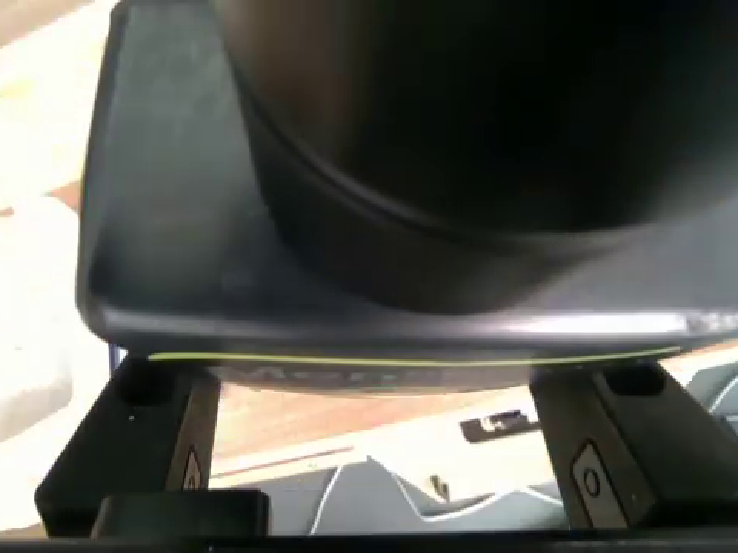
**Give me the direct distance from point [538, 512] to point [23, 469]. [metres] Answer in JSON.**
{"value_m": 0.857}

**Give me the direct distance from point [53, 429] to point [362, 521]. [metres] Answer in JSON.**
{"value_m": 0.738}

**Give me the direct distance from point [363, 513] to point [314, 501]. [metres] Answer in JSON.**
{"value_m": 0.110}

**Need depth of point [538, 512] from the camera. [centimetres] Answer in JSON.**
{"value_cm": 94.8}

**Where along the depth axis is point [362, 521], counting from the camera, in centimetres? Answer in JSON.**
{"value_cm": 101.0}

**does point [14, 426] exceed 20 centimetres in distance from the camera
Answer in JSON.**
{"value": true}

